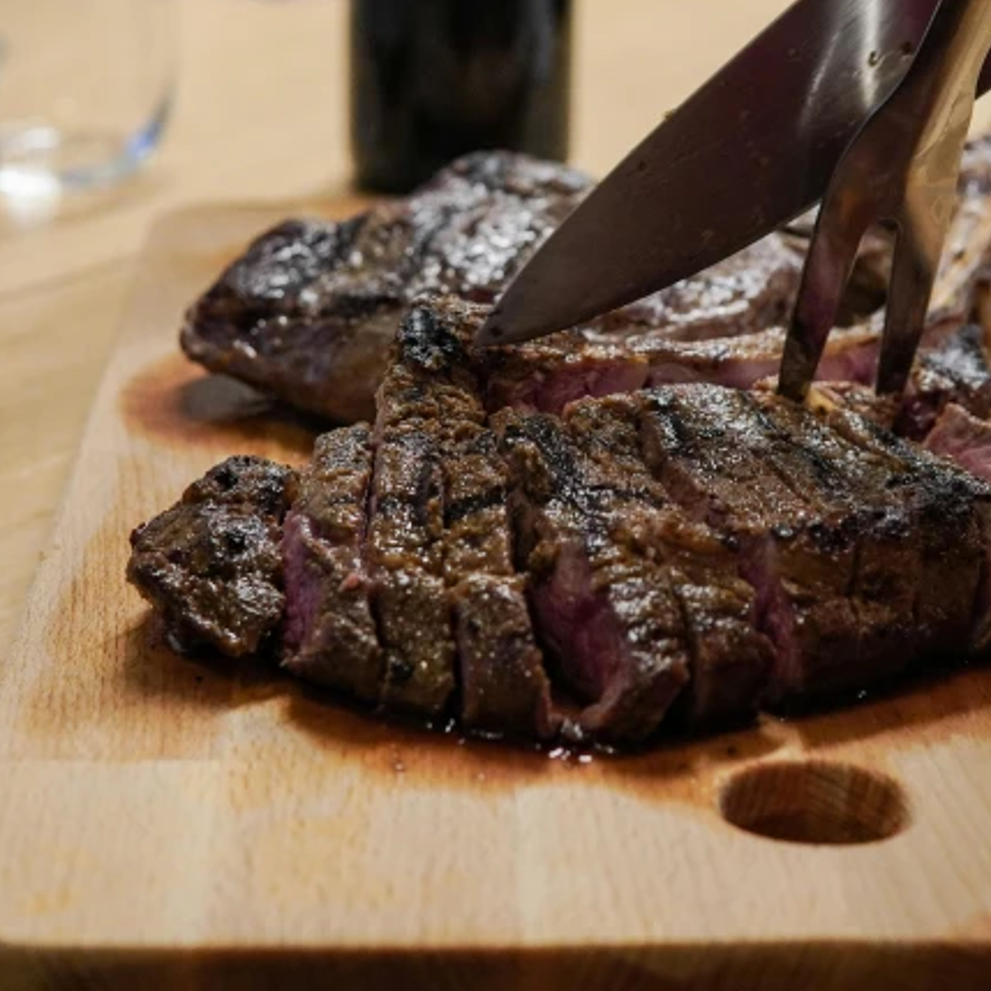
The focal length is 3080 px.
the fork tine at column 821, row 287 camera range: 58.3 centimeters
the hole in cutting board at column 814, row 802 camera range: 50.7 centimeters
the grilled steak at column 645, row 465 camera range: 55.0 centimeters
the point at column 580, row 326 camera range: 61.2 centimeters
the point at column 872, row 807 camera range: 50.3 centimeters
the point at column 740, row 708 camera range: 51.4 centimeters
